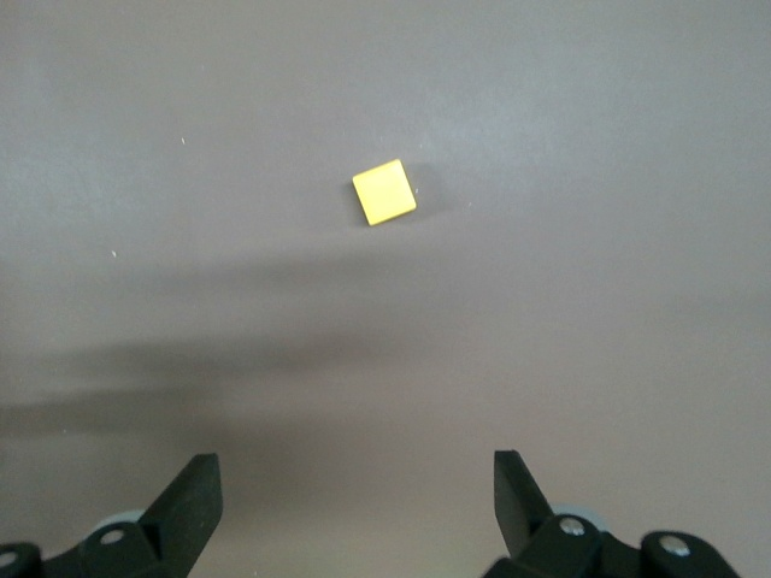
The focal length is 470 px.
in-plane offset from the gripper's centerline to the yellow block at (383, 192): right 0 inches / up 5 inches
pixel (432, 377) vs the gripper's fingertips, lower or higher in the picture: higher
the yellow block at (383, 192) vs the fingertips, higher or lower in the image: higher
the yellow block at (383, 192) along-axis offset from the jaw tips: 12 inches
